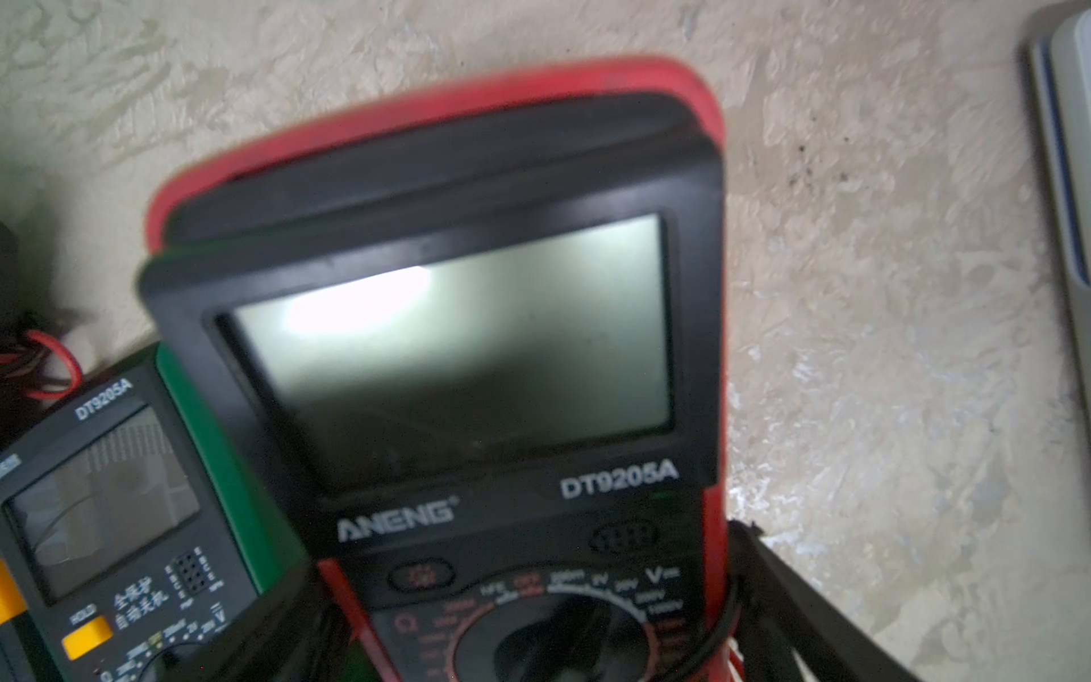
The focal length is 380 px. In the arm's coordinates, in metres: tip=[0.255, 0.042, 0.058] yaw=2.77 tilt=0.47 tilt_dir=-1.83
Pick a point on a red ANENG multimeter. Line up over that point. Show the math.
Red ANENG multimeter: at (433, 280)
Spot straight below the gripper: (541, 556)
Gap right in the picture: about -0.013 m
Gap up in the picture: about 0.058 m
Picture right, in the arm's axes = (cos(yaw), sin(yaw)) = (cos(2.77), sin(2.77)) = (-0.932, 0.363)
Picture up, in the arm's axes = (-sin(yaw), cos(yaw)) = (-0.363, -0.932)
Move = gap right * picture right + gap up * picture up = -0.013 * (-0.932, 0.363) + 0.058 * (-0.363, -0.932) = (-0.009, -0.059) m
Target = tip + move = (0.255, 0.042) + (-0.009, -0.059) = (0.246, -0.017) m
Length of the move = sqrt((-0.009)^2 + (-0.059)^2) = 0.060 m
Lined up already (within 0.02 m)? 0.060 >= 0.02, so no
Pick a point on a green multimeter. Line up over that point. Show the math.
Green multimeter: at (145, 533)
Spot straight below the gripper: (541, 556)
Gap right in the picture: about -0.124 m
Gap up in the picture: about -0.007 m (as if seen from straight overhead; perspective puts the point's pixel above the landing spot)
Picture right, in the arm's axes = (cos(yaw), sin(yaw)) = (cos(2.77), sin(2.77)) = (-0.932, 0.363)
Picture up, in the arm's axes = (-sin(yaw), cos(yaw)) = (-0.363, -0.932)
Move = gap right * picture right + gap up * picture up = -0.124 * (-0.932, 0.363) + (-0.007) * (-0.363, -0.932) = (0.118, -0.038) m
Target = tip + move = (0.255, 0.042) + (0.118, -0.038) = (0.373, 0.004) m
Length of the move = sqrt(0.118^2 + (-0.038)^2) = 0.124 m
Lined up already (within 0.02 m)? 0.124 >= 0.02, so no
